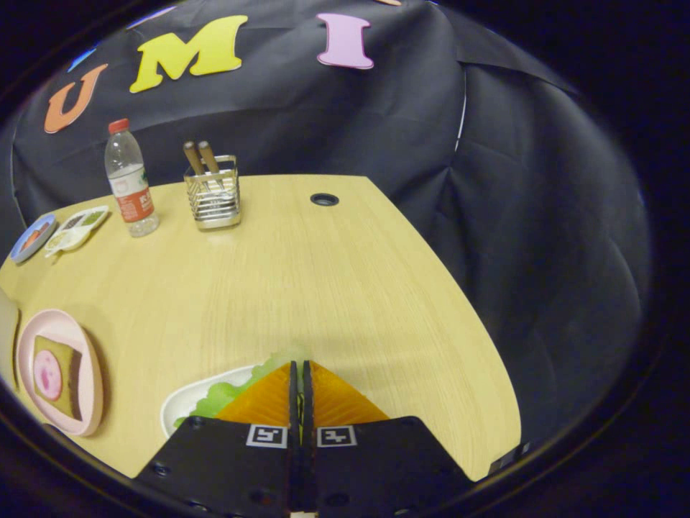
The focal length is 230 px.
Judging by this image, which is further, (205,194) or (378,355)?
(205,194)

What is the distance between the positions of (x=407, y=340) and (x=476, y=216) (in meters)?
0.596

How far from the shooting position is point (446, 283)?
0.307m

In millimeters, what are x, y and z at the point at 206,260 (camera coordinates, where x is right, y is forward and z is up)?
(-182, 268, -1)

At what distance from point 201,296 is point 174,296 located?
37 mm

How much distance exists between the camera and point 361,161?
0.703 m

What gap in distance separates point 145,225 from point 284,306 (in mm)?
297

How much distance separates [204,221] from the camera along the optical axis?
0.303 metres

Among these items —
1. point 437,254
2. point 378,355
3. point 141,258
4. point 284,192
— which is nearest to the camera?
point 378,355

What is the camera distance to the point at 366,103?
55.1 centimetres

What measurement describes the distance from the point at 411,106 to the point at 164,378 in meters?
0.895

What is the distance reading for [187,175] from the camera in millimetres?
257

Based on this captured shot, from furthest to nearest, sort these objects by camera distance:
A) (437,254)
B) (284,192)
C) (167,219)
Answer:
(437,254) → (284,192) → (167,219)

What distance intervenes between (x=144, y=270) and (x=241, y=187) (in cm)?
30.6

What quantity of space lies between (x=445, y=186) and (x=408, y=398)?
0.779 m

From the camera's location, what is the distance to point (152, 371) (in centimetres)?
13.5

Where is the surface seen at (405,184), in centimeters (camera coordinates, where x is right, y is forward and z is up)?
(22.4, 78.0, 30.6)

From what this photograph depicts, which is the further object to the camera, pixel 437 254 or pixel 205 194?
pixel 437 254

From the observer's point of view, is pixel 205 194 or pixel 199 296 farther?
pixel 205 194

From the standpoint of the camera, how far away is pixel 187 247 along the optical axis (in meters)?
0.279

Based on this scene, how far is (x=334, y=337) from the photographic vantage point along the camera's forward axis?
218mm

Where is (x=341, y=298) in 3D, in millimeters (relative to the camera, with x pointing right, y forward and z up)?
(-3, 260, -52)

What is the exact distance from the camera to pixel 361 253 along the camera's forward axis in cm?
32.9
